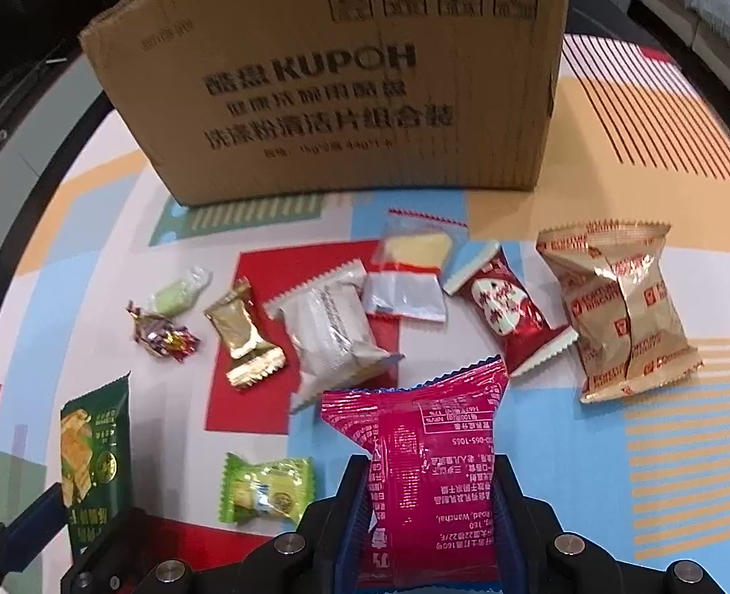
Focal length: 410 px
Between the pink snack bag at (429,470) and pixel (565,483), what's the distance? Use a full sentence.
A straight line from the pink snack bag at (429,470) to pixel (565,483) would be 8.6 centimetres long.
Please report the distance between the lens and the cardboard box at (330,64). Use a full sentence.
From the viewpoint of this photo, the cardboard box at (330,64) is 16.3 centimetres away.
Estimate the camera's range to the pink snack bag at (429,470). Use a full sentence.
The pink snack bag at (429,470) lies at roughly 9.3 centimetres from the camera.
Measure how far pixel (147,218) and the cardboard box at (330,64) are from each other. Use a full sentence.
The actual distance between pixel (147,218) and the cardboard box at (330,64) is close to 19.6 centimetres.
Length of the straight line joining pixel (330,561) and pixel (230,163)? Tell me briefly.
From pixel (330,561) to pixel (230,163) it is 21.7 centimetres.
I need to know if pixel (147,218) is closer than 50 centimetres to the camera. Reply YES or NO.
YES
